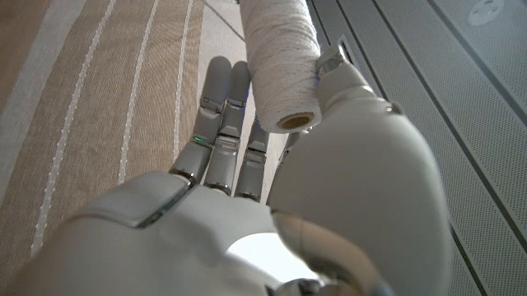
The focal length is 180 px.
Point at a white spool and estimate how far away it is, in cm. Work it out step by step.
Location: (278, 29)
Endpoints: (249, 68), (316, 59)
Span in the image = √((316 - 249)² + (68 - 59)²) = 68 px
Real span ≈ 4.2 cm
Depth = focal length · real span / span in the image = 180 · 4.2 / 68 = 11.1 cm
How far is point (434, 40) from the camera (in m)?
0.920
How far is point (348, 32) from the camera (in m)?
1.288
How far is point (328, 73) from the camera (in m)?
0.097
